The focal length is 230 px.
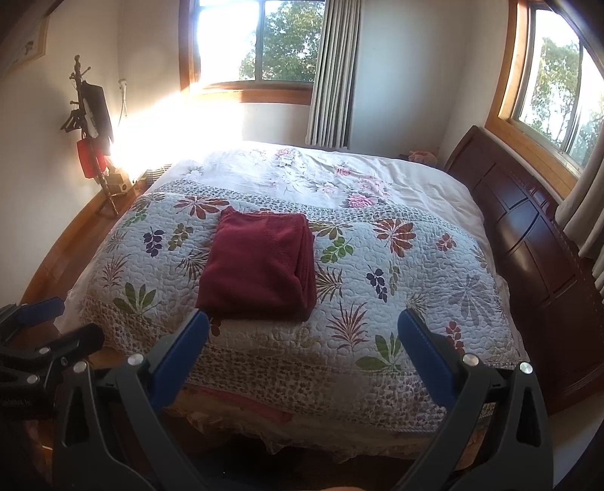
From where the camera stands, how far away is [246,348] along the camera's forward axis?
1.424ft

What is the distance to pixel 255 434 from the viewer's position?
24.49 inches

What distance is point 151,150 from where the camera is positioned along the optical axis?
216.5cm

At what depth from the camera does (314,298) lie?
45.2 cm

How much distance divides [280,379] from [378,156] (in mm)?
2161

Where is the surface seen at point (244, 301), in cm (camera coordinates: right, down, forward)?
(-11.3, 10.2, 42.1)

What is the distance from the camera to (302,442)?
1.815 ft

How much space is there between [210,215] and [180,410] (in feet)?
2.275

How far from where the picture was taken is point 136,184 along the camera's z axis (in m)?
2.289

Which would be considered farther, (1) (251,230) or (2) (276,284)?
(1) (251,230)

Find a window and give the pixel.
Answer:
(260, 41)

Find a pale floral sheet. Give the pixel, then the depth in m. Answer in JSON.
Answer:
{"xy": [340, 173], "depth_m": 1.306}

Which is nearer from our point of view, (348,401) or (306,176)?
(348,401)

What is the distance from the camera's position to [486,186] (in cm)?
107.5

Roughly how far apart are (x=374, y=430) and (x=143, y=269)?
74.9cm

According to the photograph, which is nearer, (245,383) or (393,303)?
(245,383)

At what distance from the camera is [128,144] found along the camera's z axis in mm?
2022

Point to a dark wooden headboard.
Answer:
(529, 241)

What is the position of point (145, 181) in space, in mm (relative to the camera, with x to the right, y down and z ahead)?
(-1968, -829, 2303)

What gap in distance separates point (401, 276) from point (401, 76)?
187.6 centimetres
